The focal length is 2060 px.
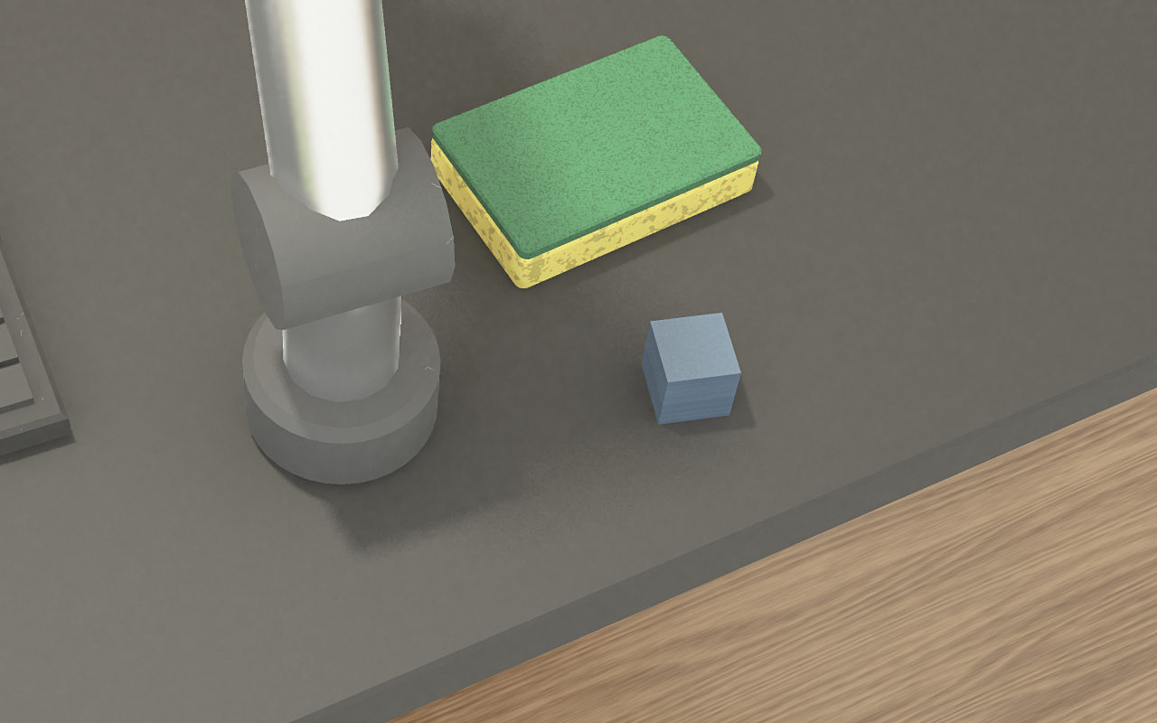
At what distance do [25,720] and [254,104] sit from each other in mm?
281

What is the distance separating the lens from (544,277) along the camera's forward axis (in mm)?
799

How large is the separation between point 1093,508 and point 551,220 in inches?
48.51

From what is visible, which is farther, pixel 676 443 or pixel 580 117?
pixel 580 117

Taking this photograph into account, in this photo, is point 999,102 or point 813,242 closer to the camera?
point 813,242

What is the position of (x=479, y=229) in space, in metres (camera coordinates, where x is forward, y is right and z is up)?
(0.808, -0.039, 0.052)

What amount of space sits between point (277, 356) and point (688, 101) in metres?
0.210

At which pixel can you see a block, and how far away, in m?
(691, 368), 0.751 m

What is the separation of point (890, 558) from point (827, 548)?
0.058m

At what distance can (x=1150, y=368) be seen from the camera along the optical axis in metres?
0.816

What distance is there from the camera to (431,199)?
655 mm

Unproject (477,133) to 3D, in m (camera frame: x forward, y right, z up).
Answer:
(0.810, -0.040, 0.090)

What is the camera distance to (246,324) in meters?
0.777

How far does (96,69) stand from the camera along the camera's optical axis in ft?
2.769

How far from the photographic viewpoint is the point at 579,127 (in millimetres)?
817

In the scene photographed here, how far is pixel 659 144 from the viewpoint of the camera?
0.816m

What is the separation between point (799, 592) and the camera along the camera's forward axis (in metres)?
1.823

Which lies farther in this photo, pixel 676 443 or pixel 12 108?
pixel 12 108
